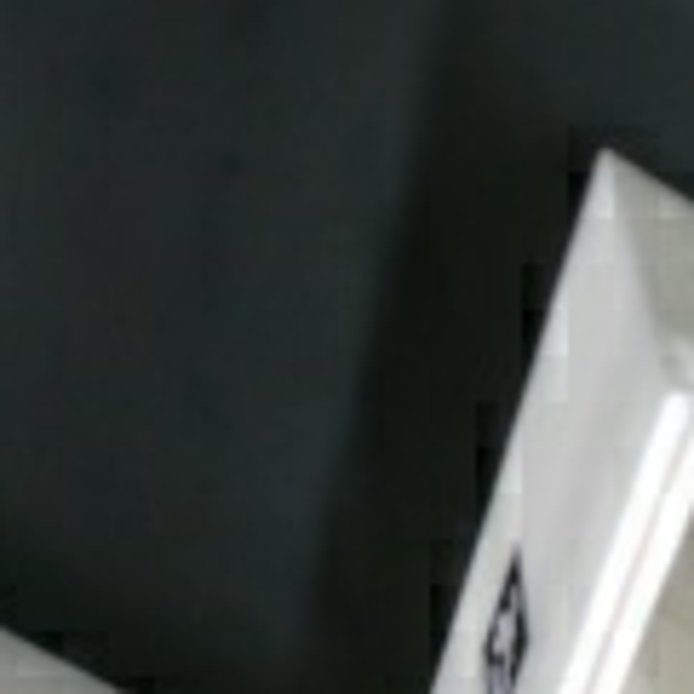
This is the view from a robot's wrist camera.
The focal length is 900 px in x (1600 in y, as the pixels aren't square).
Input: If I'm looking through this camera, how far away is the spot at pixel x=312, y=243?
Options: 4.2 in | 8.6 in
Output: 8.6 in
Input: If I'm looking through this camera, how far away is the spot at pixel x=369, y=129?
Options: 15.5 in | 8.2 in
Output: 8.2 in
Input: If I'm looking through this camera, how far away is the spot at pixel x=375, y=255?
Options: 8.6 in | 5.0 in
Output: 8.6 in
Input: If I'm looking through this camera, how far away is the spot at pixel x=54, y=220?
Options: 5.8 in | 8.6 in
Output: 8.6 in
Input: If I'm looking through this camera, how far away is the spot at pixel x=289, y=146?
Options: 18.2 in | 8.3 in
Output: 8.3 in
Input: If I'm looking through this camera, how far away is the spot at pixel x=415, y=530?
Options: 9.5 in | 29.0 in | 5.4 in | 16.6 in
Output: 9.5 in
